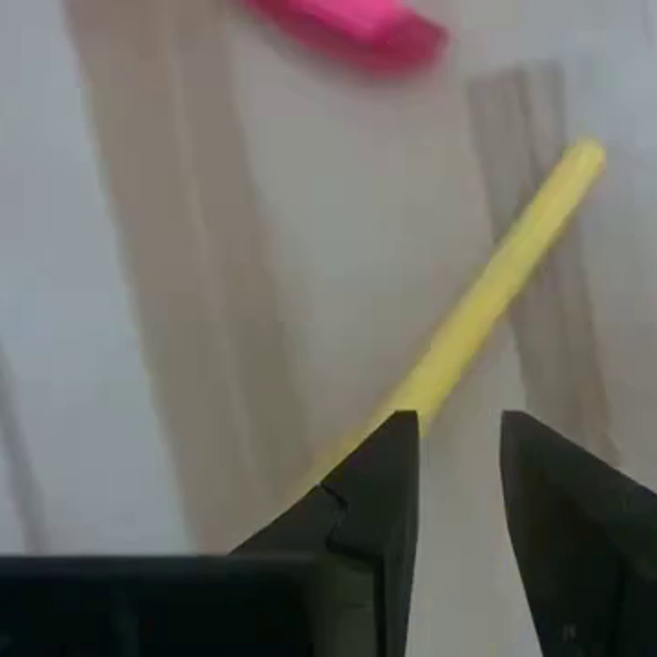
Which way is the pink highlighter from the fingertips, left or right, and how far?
Left: 0.7 inches.
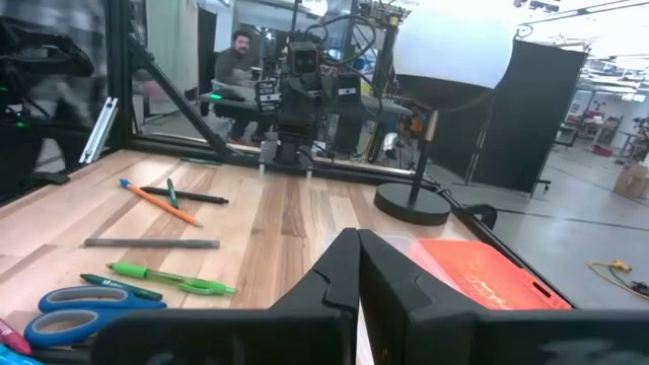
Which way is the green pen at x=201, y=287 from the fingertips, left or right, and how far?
Left: 5.5 inches.
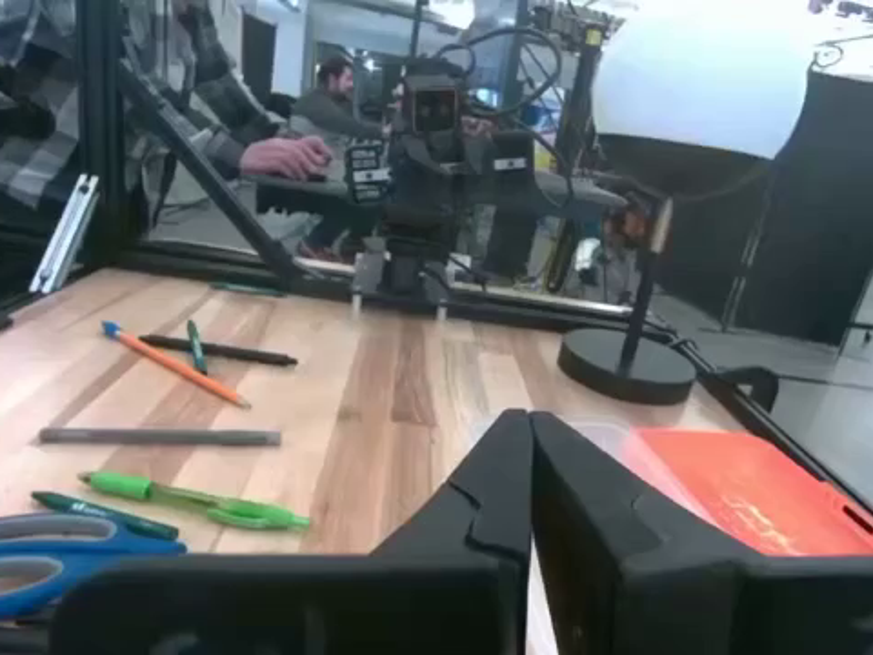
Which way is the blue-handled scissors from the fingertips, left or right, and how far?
Left: 8.8 inches.
